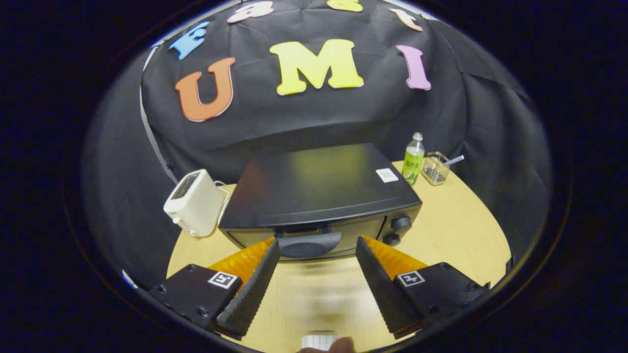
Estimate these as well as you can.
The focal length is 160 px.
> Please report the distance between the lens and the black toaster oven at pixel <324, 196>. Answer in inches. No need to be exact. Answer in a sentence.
The black toaster oven at pixel <324, 196> appears at a camera distance of 9 inches.
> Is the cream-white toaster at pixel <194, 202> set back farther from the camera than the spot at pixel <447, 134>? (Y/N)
N
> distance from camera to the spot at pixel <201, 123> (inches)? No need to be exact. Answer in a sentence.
The depth of the spot at pixel <201, 123> is 19 inches.
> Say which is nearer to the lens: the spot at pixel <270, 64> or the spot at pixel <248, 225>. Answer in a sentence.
When the spot at pixel <270, 64> and the spot at pixel <248, 225> are compared by distance to the camera, the closer is the spot at pixel <248, 225>.
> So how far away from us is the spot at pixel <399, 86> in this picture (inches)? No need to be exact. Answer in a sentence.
In camera coordinates, the spot at pixel <399, 86> has a depth of 19 inches.
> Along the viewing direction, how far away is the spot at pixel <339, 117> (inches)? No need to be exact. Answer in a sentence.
The spot at pixel <339, 117> lies at roughly 22 inches from the camera.
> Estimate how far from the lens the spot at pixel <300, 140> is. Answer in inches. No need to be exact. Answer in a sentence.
The estimated depth of the spot at pixel <300, 140> from the camera is 23 inches.
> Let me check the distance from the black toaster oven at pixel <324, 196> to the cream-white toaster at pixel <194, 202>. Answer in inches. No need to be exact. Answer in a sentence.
The vector from the black toaster oven at pixel <324, 196> to the cream-white toaster at pixel <194, 202> has a length of 15 inches.
